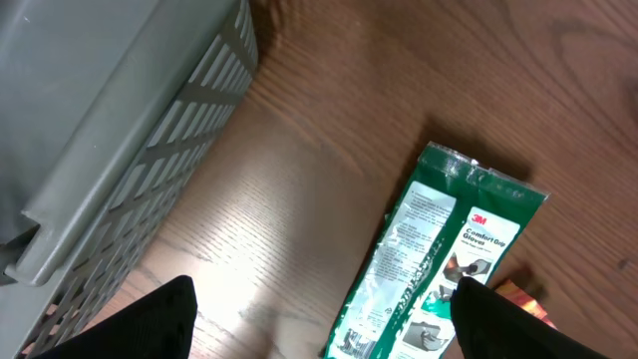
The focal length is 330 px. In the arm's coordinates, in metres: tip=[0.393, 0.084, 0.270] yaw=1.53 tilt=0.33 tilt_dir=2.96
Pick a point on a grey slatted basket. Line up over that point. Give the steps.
Grey slatted basket: pixel (111, 131)
Going straight down, the gripper lands at: (309, 177)
Error right in the picture ≈ -0.088 m
Error up in the picture ≈ 0.047 m
Picture right, in the arm's axes = (cos(yaw), sin(yaw)) = (cos(1.53), sin(1.53)) = (0.041, 0.999)
Picture up, in the arm's axes = (-sin(yaw), cos(yaw)) = (-0.999, 0.041)
Move = error right · picture right + error up · picture up = -0.088 · (0.041, 0.999) + 0.047 · (-0.999, 0.041) = (-0.051, -0.086) m
Goal = tip + move = (0.393, 0.084) + (-0.051, -0.086) = (0.342, -0.002) m
Distance to move = √((-0.051)² + (-0.086)²) = 0.100 m
Lined up before moving (within 0.02 m)? 0.100 ≥ 0.02, so no
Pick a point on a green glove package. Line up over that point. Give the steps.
Green glove package: pixel (439, 260)
Going straight down, the gripper lands at: (309, 177)
Error right in the picture ≈ 0.142 m
Error up in the picture ≈ -0.086 m
Picture right, in the arm's axes = (cos(yaw), sin(yaw)) = (cos(1.53), sin(1.53)) = (0.041, 0.999)
Picture up, in the arm's axes = (-sin(yaw), cos(yaw)) = (-0.999, 0.041)
Move = error right · picture right + error up · picture up = 0.142 · (0.041, 0.999) + (-0.086) · (-0.999, 0.041) = (0.092, 0.138) m
Goal = tip + move = (0.393, 0.084) + (0.092, 0.138) = (0.485, 0.222) m
Distance to move = √(0.092² + 0.138²) = 0.166 m
Lined up before moving (within 0.02 m)? 0.166 ≥ 0.02, so no
